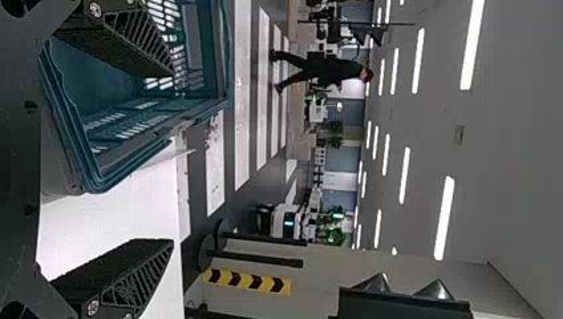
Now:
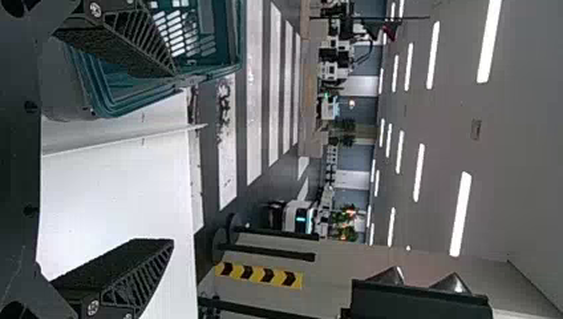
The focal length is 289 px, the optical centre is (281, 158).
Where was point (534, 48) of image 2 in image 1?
[513, 59]
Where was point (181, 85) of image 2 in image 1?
[169, 135]
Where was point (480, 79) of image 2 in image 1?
[462, 85]
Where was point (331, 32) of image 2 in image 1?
[319, 35]
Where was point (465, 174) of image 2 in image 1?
[448, 178]
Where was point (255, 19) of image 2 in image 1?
[243, 24]
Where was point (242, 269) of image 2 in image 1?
[230, 275]
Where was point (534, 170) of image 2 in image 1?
[513, 177]
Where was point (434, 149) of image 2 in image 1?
[419, 152]
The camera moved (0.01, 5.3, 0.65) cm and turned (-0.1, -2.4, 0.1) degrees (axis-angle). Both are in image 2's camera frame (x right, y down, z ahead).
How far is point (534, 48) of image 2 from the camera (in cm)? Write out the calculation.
Match in image 1: (513, 59)
Lens distortion: small
With the camera's turn undone = (513, 59) rotated by (0.1, 2.4, -0.1) degrees = (534, 54)
Shift in y = 54 - 48 = 6 px, too small to triangulate
Depth ≈ 259.3 cm
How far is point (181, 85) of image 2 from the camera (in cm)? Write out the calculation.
Match in image 1: (169, 135)
Lens distortion: small
With the camera's turn undone = (169, 135) rotated by (0.1, 2.4, -0.1) degrees = (183, 135)
Shift in y = 135 - 85 = 50 px
Pixels from centre = 135 - 158 = -23 px
Depth = (focal length * move down - pixels from centre * move ahead) / shift = (289 * 5.3 - (-23) * 0.65) / 50 = (1531.7 - (-14.95)) / 50 = 1546.65 / 50 = 30.9 cm
